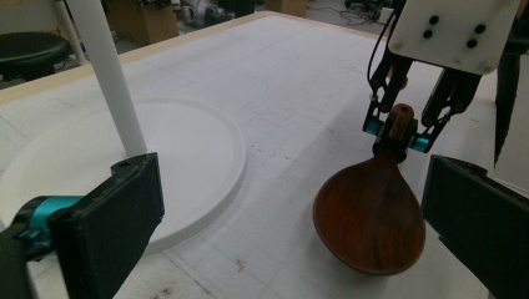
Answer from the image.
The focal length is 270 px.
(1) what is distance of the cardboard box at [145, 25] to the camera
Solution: 2.06 m or so.
